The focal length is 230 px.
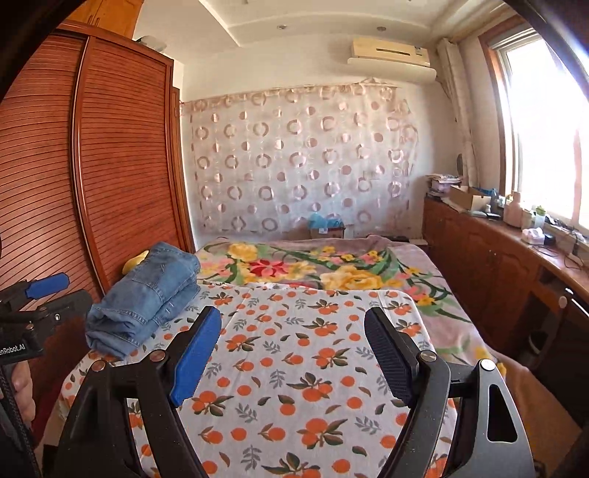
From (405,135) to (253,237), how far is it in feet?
5.749

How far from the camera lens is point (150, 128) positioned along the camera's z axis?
2.894 ft

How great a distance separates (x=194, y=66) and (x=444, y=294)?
2743 millimetres

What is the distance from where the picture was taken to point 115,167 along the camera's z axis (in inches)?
27.40

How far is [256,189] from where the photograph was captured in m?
2.059

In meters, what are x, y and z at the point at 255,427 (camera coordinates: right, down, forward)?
(-0.053, 0.249, 0.255)

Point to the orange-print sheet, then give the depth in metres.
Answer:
(294, 367), 0.364 metres

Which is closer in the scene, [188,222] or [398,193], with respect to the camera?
[188,222]

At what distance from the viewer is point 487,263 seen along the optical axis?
1050 millimetres

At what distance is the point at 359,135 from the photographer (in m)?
1.790

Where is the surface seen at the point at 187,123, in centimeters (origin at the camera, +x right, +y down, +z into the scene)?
(-101.9, -125.3, 183.3)

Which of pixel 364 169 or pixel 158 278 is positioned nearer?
pixel 158 278

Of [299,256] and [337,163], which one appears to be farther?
[337,163]

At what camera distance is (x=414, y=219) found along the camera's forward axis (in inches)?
78.33

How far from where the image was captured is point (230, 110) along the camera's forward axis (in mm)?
1777

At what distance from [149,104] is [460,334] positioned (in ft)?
5.634

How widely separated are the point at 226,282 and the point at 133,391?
1.031 m

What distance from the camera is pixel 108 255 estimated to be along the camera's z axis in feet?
2.284

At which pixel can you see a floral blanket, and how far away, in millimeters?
[331,268], 1208 millimeters
